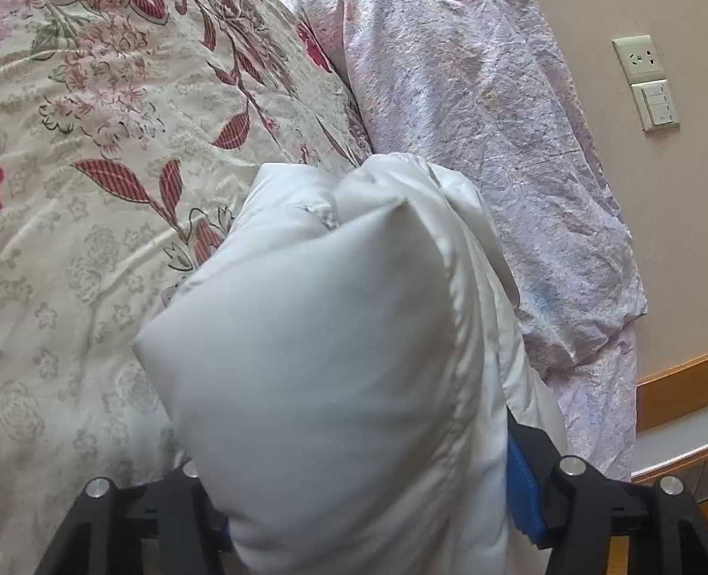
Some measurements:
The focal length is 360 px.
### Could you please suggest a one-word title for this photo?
Bedding

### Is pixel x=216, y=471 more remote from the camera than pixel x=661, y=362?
No.

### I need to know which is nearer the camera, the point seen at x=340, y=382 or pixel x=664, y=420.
the point seen at x=340, y=382

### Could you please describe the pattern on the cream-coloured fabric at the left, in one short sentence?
It has a floral pattern with red striped leaves and flowers.

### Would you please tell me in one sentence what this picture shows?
A black and blue gripper is around a puffy white fabric item, with floral and pale mottled fabrics behind it and a wall with a socket and switches to the right.

